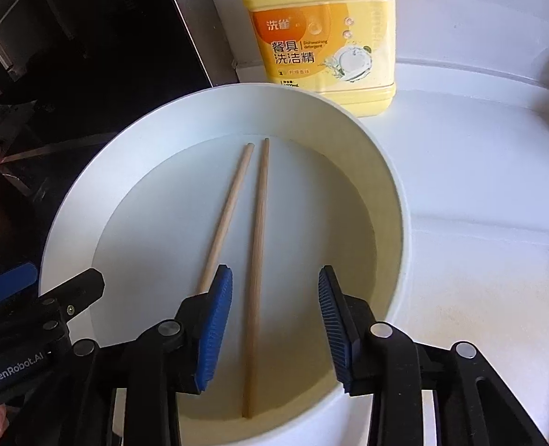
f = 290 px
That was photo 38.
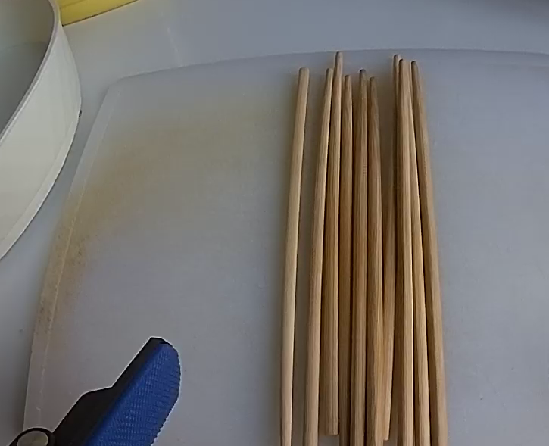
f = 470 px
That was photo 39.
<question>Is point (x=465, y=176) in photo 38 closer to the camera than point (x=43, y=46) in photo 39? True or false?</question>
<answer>true</answer>
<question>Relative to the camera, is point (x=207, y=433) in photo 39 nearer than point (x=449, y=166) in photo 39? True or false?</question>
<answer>true</answer>
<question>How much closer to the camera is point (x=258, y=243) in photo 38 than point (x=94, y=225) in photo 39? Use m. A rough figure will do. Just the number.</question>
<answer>0.06</answer>
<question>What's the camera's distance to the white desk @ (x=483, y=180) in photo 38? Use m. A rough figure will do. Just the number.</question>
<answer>0.23</answer>
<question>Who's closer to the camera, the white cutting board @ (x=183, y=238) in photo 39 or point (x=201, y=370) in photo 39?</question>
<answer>point (x=201, y=370) in photo 39</answer>
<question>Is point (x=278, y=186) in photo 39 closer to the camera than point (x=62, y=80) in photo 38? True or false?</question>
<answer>true</answer>
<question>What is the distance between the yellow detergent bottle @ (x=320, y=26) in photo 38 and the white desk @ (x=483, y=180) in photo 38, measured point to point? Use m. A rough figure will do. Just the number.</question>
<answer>0.21</answer>
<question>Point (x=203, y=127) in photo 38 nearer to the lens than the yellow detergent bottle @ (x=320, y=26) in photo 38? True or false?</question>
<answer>false</answer>
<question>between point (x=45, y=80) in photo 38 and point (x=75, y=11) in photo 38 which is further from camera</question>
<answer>point (x=45, y=80) in photo 38</answer>
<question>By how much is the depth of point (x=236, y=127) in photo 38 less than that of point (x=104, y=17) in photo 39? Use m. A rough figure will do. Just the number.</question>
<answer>0.15</answer>
